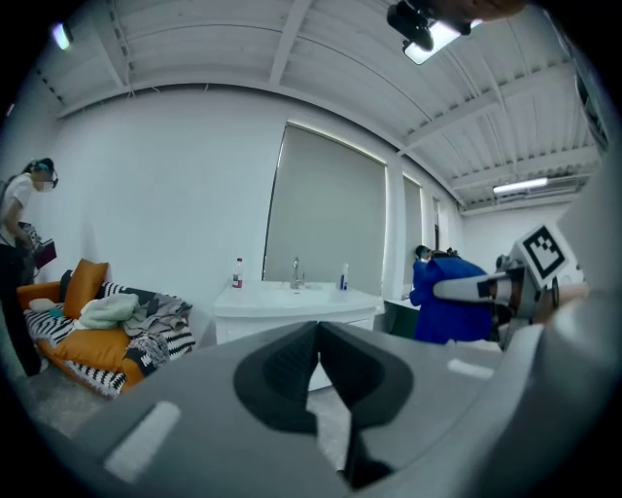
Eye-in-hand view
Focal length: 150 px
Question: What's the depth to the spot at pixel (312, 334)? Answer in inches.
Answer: The camera is 3.7 in from the spot at pixel (312, 334).

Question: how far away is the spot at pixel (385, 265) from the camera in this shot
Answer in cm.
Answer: Depth: 186.3 cm.

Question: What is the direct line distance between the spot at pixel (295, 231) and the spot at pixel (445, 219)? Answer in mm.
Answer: About 3388 mm apart.

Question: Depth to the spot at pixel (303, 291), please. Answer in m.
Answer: Close to 1.069 m.

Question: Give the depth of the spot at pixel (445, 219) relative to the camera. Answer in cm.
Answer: I'd say 259.0 cm.

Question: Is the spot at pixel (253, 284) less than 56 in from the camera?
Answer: Yes

